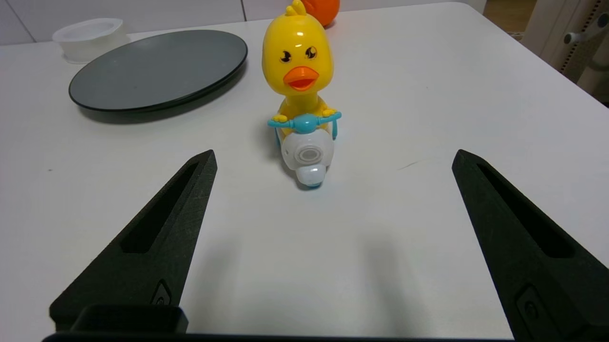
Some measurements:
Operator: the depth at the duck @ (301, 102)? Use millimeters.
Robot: Approximately 221 mm.
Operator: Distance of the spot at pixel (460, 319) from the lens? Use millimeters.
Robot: That's 160 mm.
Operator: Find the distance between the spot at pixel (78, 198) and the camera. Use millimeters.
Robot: 254 mm from the camera.
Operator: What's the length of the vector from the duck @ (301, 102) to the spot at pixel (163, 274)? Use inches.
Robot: roughly 6.5 in
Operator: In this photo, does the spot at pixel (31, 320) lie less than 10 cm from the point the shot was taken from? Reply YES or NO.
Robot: NO
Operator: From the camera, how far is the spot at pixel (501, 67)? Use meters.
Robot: It's roughly 0.376 m from the lens.
